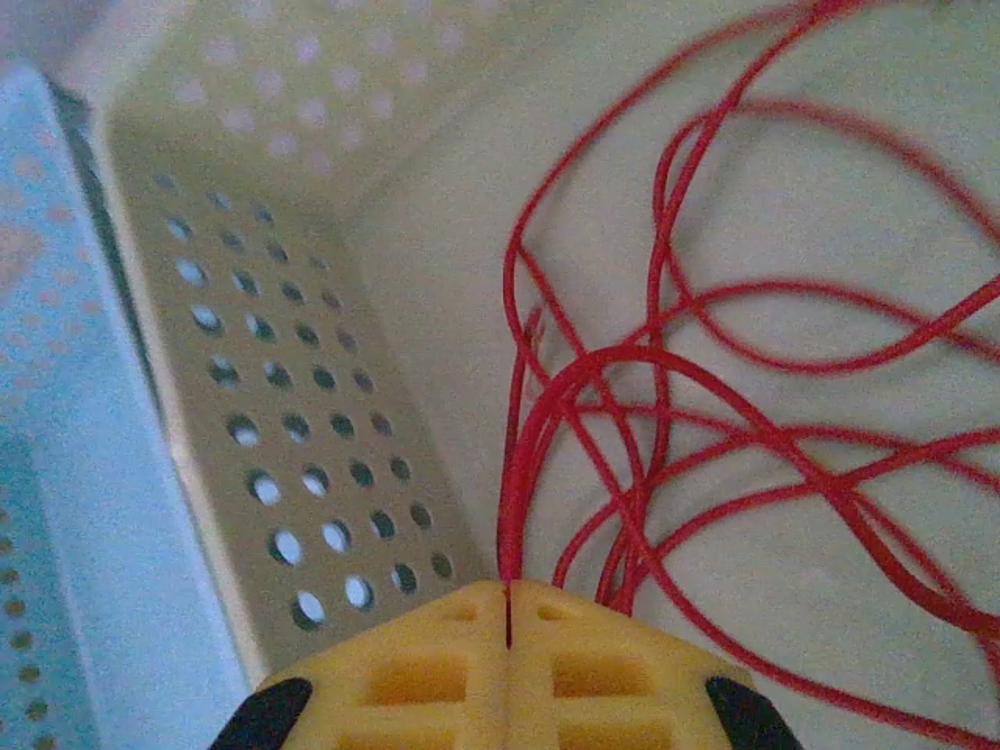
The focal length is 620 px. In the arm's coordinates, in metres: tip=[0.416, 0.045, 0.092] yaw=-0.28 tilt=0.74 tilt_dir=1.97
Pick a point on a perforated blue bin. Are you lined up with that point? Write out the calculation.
Perforated blue bin: pixel (116, 647)
Where the gripper would land, going straight down: (645, 544)
Offset right in the picture ≈ -0.235 m
Offset up in the picture ≈ -0.062 m
Picture right, in the arm's axes = (cos(yaw), sin(yaw)) = (cos(-0.28), sin(-0.28)) = (0.961, -0.276)
Picture up, in the arm's axes = (-sin(yaw), cos(yaw)) = (0.276, 0.961)
Move = offset right · picture right + offset up · picture up = -0.235 · (0.961, -0.276) + (-0.062) · (0.276, 0.961) = (-0.243, 0.005) m
Goal = tip + move = (0.416, 0.045) + (-0.243, 0.005) = (0.173, 0.050) m
Distance to move = √((-0.243)² + 0.005²) = 0.243 m
Lined up (within 0.02 m)? 0.243 ≥ 0.02, so no
